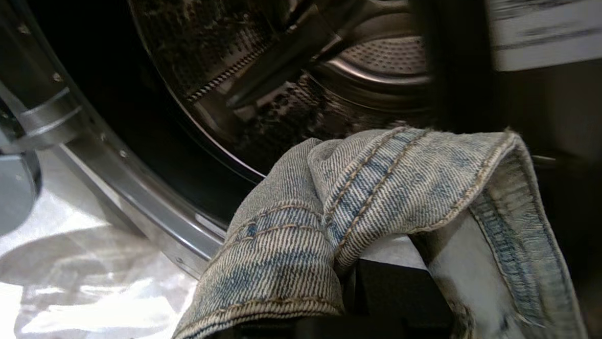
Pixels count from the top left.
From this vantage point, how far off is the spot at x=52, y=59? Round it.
It's about 34 cm away.
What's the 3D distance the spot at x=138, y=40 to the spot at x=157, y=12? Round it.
About 5 cm.
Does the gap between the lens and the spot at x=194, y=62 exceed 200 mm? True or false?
true
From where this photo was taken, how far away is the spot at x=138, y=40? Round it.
I'd estimate 41 cm.
